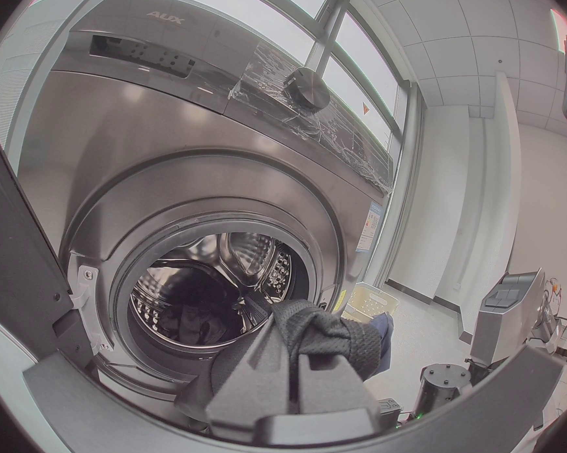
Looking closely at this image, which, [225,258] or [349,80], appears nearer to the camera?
[225,258]

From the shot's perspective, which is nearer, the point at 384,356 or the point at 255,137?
the point at 255,137

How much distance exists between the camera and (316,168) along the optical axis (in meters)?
0.217

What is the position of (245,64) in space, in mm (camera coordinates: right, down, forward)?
(-41, -163, 125)

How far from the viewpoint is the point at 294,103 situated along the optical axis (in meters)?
0.166

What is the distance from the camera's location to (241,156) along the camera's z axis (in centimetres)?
16.8

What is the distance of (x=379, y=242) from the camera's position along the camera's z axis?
1.859 metres

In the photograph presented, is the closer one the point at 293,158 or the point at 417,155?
the point at 293,158

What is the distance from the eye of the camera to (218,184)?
17.0cm

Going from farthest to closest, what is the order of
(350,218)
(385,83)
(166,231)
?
1. (385,83)
2. (350,218)
3. (166,231)

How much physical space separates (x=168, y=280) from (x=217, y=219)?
0.401 m

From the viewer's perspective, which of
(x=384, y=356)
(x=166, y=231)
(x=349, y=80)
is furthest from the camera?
(x=349, y=80)

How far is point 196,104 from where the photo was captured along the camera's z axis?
12.3cm

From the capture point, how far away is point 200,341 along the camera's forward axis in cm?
35.4

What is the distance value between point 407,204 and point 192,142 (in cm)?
234.0

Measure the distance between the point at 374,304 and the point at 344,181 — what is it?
34.49 inches

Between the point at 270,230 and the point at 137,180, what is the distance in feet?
0.507

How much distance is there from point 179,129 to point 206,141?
0.028 metres

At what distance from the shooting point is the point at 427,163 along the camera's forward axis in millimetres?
1793

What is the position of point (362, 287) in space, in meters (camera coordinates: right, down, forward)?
(0.452, 0.356, 0.891)

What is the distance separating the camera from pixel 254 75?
13.4cm

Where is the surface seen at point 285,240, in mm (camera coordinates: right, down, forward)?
(2, 19, 227)

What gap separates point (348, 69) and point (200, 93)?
1678 mm
